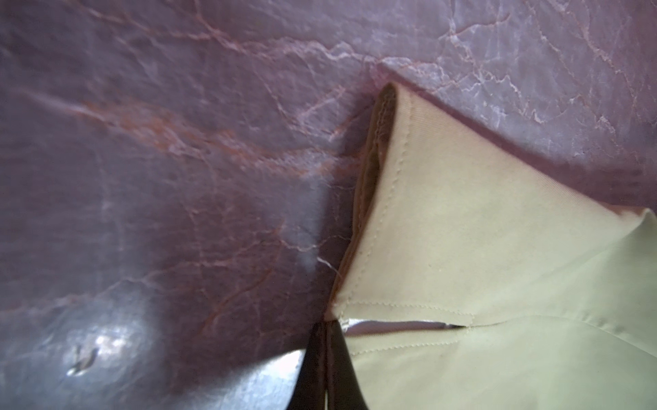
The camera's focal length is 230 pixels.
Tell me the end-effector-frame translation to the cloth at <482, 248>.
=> It's 78 millimetres to the right, 17 millimetres up and 31 millimetres forward.
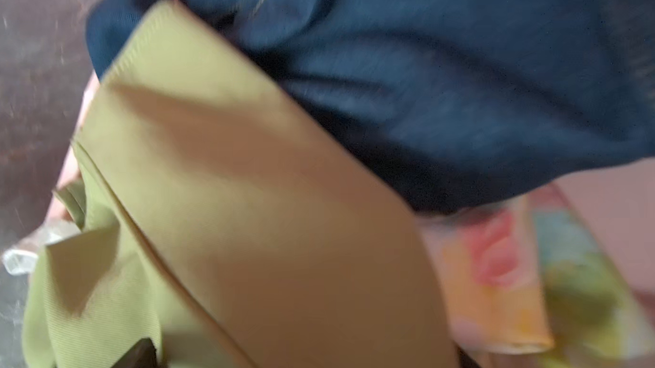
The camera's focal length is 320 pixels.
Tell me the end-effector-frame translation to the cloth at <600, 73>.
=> It's 99 millimetres to the right, 70 millimetres up and 44 millimetres forward.
